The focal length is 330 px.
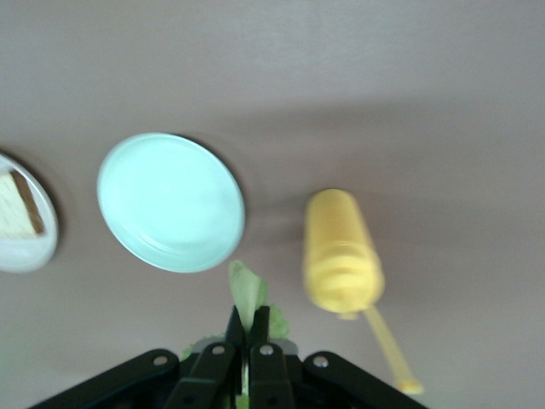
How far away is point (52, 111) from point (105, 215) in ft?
0.499

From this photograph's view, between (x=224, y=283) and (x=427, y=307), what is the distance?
305 mm

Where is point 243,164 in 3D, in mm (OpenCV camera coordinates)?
(-39, -53, 427)

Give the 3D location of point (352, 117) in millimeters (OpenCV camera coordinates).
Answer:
(91, -104, 387)

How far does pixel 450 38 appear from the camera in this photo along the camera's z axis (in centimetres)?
34.2

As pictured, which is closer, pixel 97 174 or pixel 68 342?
pixel 97 174

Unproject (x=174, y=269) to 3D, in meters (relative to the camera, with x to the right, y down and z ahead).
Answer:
(-0.149, 0.095, 0.488)

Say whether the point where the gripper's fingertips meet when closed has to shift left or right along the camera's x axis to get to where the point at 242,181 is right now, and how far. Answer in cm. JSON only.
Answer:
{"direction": "left", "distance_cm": 3.2}

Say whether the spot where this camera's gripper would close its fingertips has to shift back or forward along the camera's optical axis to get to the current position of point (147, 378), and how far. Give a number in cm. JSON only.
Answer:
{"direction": "back", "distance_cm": 6.3}

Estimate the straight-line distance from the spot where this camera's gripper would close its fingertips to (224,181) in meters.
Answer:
0.285

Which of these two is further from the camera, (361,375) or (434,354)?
(434,354)

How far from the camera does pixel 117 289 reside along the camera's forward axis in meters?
0.542

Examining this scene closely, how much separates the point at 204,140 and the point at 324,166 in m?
0.156

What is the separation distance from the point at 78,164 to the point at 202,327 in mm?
319

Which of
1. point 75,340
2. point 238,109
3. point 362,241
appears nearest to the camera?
point 362,241

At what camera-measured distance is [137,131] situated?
0.428m

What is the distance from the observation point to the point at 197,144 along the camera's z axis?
42.6cm

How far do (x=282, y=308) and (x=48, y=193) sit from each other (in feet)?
1.282

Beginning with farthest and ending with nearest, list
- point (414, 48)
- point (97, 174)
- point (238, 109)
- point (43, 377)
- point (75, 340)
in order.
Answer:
point (43, 377) > point (75, 340) > point (97, 174) > point (238, 109) > point (414, 48)

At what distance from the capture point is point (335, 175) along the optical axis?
0.417m

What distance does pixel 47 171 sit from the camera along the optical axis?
0.470m

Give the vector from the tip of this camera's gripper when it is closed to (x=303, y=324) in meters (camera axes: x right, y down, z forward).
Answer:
(0.057, 0.128, 0.358)

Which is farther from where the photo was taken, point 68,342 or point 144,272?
point 68,342

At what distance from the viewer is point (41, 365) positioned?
25.43 inches

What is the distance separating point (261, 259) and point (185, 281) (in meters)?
0.132

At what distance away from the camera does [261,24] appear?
359mm

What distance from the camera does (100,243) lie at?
1.669 ft
